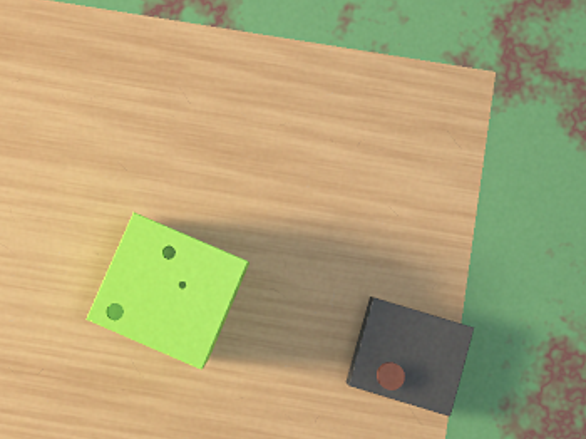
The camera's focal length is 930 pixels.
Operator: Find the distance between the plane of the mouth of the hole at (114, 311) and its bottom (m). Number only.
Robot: 0.005
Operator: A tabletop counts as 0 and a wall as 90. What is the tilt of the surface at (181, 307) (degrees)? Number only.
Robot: 0
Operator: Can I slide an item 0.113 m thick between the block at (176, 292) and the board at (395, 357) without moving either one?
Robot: No.
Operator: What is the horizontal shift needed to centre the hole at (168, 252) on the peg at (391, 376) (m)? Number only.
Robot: 0.152
